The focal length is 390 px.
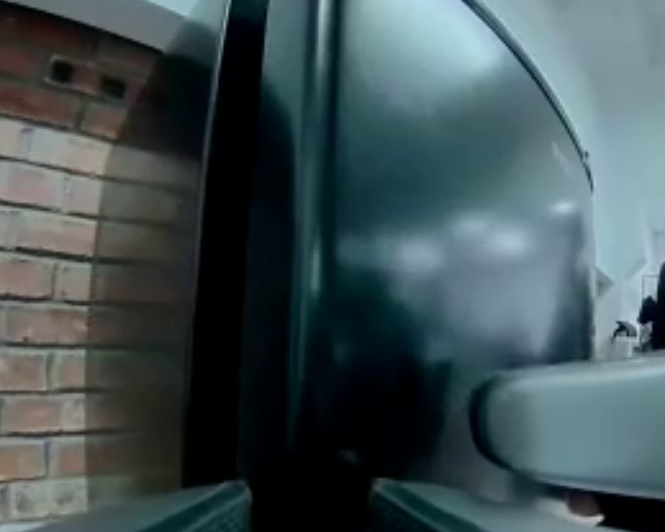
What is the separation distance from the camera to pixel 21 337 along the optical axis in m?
0.399

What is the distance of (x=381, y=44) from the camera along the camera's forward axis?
13.0 cm

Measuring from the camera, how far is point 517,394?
0.092 meters

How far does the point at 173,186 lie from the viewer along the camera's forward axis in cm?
17.0

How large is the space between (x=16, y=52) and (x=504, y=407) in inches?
25.82

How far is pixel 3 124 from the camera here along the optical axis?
0.396 m

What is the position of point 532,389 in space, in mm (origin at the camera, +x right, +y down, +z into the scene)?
(50, 30, 89)

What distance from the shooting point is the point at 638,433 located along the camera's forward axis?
0.230 feet

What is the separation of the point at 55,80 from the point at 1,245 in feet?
0.791

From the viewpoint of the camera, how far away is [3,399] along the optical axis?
14.71 inches

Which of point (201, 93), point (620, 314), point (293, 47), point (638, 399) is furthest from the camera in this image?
point (620, 314)

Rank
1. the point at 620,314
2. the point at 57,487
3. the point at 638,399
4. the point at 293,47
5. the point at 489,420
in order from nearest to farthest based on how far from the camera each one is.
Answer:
the point at 638,399 → the point at 489,420 → the point at 293,47 → the point at 57,487 → the point at 620,314

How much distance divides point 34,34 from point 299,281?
0.608 m

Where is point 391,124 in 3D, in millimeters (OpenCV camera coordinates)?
(21, -49, 130)

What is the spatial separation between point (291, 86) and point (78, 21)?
22.82 inches

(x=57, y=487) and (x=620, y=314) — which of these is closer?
(x=57, y=487)

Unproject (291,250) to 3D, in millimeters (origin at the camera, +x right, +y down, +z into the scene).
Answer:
(-12, -5, 112)

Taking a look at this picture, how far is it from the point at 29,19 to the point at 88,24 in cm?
9.6

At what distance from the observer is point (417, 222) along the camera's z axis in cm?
13.3

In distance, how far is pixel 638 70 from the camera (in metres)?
2.414

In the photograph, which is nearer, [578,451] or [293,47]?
[578,451]

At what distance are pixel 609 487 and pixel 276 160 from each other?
12.8cm
